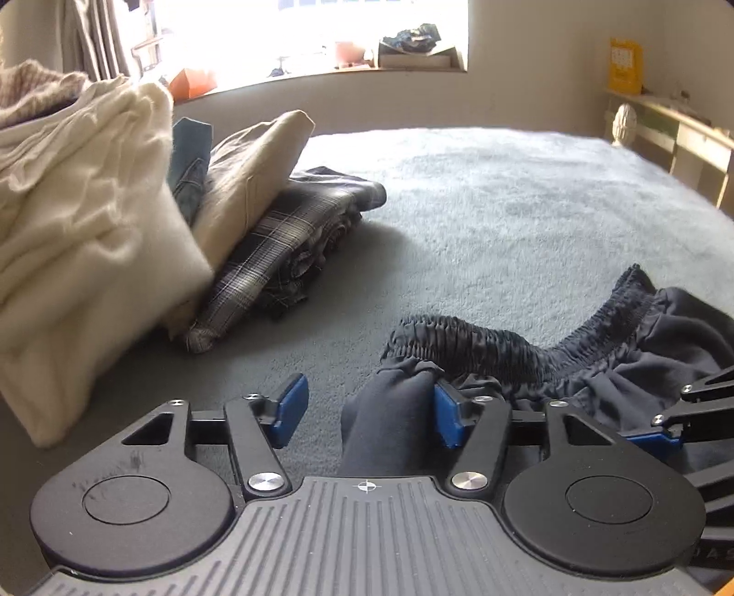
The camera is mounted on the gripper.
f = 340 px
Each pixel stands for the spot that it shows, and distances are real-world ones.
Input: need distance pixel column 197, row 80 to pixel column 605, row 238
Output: 1.527 m
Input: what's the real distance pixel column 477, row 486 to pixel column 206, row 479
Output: 0.057 m
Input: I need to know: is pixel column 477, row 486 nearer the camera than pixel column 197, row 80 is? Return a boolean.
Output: true
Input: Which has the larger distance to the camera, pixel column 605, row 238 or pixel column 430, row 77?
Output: pixel column 430, row 77
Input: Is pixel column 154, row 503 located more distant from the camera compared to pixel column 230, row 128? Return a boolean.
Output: false
